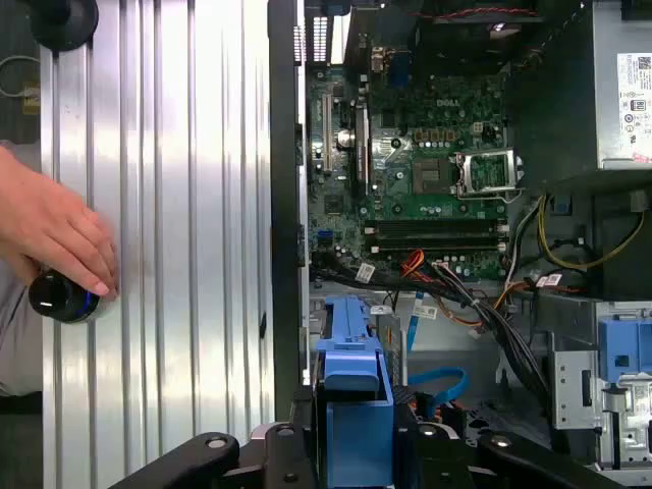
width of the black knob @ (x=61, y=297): 4.5 cm
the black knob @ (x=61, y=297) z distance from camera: 41.4 cm
